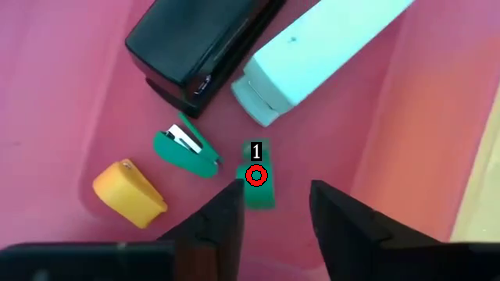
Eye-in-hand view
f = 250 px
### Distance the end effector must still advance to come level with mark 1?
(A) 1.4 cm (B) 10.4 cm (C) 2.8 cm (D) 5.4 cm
(A) 1.4 cm

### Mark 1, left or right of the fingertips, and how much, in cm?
left by 0.8 cm

